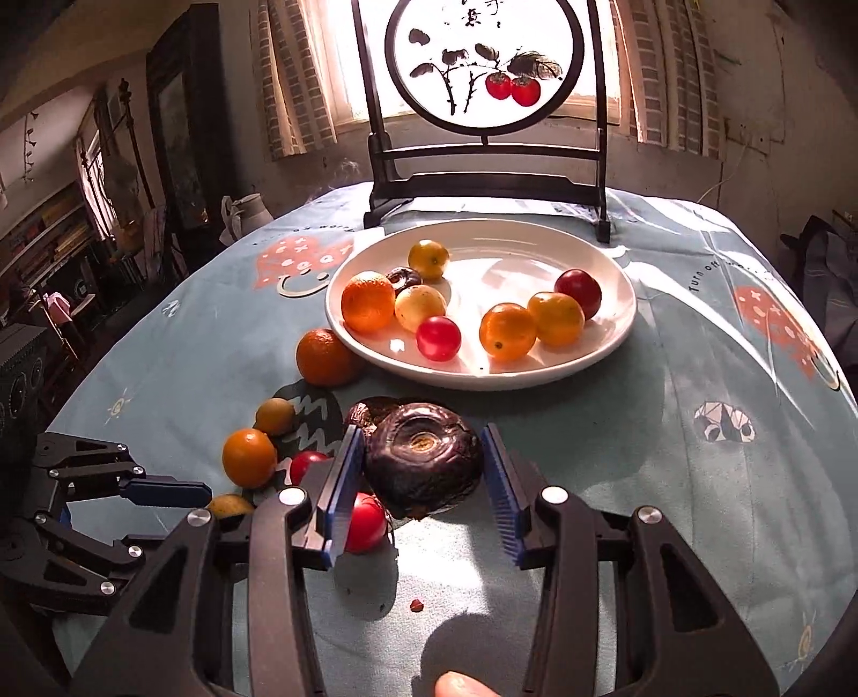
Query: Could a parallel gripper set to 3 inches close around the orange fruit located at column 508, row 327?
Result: Yes.
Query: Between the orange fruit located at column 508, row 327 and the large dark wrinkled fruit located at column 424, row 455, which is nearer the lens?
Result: large dark wrinkled fruit
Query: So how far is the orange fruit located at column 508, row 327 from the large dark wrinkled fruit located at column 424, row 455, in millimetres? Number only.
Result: 110
